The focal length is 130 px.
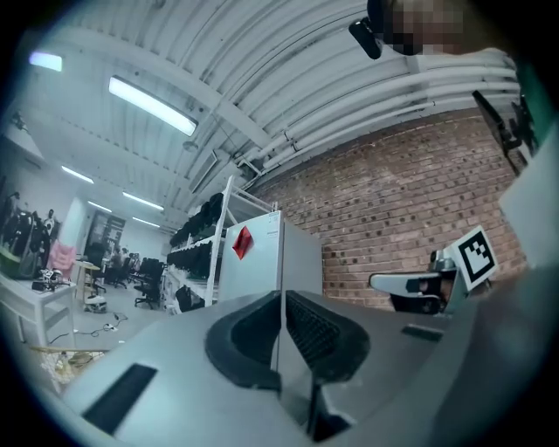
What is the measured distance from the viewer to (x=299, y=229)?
2.556ft

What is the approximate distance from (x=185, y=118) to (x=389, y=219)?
2.02 metres

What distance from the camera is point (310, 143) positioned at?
49.52 inches

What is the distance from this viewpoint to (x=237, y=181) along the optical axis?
2.00 m

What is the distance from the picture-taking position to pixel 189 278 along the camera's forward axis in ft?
4.31

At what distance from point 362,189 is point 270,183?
1.25 meters

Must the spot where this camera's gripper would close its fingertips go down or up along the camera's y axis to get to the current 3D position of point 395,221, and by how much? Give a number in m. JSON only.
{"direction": "up", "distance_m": 0.070}

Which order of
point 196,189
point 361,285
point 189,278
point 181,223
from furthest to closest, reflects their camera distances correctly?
point 181,223, point 196,189, point 189,278, point 361,285

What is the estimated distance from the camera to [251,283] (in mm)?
613

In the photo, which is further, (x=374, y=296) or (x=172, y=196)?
(x=172, y=196)

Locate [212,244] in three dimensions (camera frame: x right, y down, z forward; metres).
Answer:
(-0.512, 0.152, 0.909)

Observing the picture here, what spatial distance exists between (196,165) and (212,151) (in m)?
0.82

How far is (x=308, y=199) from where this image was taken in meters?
1.33

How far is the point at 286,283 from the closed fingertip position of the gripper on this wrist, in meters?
0.54

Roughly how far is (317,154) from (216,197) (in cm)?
123.2

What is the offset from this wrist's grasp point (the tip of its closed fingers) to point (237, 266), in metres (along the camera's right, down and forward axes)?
(-0.266, 0.198, 0.614)

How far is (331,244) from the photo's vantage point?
1036 millimetres

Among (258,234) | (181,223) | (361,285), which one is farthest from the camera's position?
(181,223)

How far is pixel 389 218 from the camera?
0.80 m

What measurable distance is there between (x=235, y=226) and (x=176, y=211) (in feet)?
12.51

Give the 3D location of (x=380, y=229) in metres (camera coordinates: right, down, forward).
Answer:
(0.713, 0.040, 0.820)

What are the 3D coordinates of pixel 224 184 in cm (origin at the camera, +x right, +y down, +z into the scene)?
(-96.5, -66.9, 209.6)

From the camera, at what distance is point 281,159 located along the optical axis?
147.9 cm

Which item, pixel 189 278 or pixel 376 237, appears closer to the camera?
pixel 376 237

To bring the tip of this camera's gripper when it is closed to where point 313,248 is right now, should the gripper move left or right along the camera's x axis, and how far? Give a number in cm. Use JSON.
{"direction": "right", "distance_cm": 20.9}

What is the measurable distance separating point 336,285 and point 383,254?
1.333ft

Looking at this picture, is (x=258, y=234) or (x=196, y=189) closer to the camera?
(x=258, y=234)
